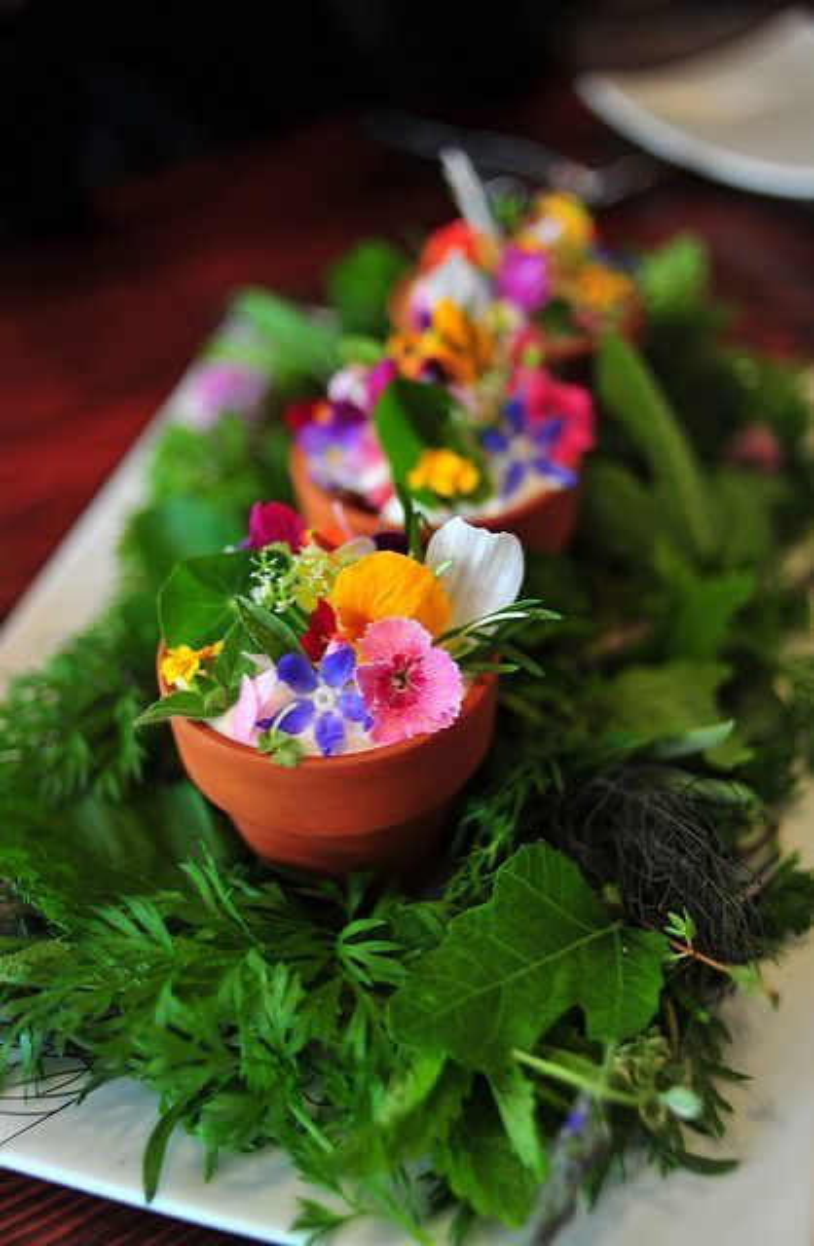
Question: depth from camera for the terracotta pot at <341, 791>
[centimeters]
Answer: I'd estimate 36.3 cm.

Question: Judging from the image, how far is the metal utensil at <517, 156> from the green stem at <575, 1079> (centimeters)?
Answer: roughly 46.8 cm

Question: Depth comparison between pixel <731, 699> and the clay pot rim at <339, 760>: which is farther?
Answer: Pixel <731, 699> is deeper.

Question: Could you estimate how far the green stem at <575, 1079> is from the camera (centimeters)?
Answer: 34.1 cm or so.

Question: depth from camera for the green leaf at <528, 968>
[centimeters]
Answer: The camera is 35.7 cm from the green leaf at <528, 968>.

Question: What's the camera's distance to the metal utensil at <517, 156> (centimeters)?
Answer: 73.5 cm from the camera.

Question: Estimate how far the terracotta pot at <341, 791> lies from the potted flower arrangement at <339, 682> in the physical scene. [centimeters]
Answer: I'd say 2.1 cm.

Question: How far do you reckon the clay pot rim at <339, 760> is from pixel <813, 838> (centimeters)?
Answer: Just about 11.6 cm.

